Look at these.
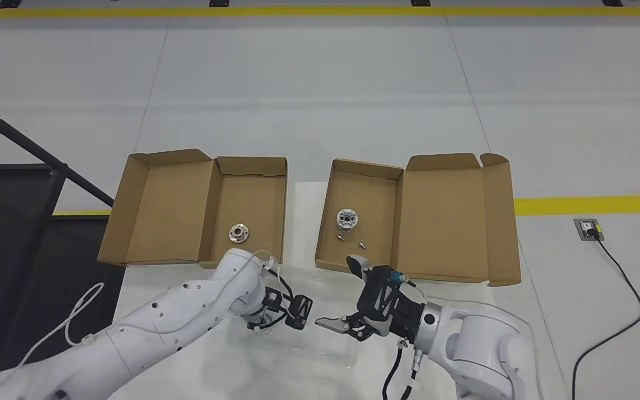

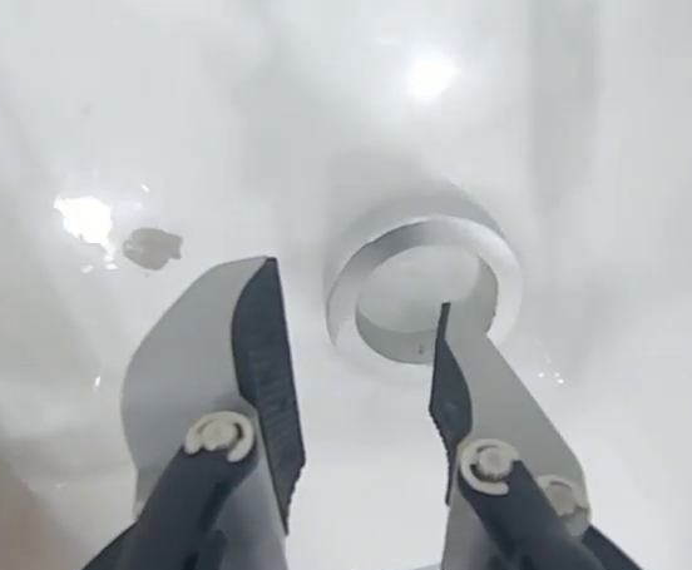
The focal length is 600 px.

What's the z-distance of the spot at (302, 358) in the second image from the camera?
0.168 m.
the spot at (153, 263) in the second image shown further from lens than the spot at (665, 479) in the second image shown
No.
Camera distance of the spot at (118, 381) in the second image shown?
0.165 m.
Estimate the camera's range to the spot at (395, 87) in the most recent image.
0.136 m.
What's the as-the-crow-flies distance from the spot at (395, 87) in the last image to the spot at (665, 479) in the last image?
0.175 m.
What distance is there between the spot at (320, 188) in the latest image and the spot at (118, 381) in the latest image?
0.079 m.
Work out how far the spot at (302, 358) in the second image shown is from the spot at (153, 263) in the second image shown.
0.049 m.
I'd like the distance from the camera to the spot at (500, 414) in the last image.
0.102 m.
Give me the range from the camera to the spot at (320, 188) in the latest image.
0.145 m.
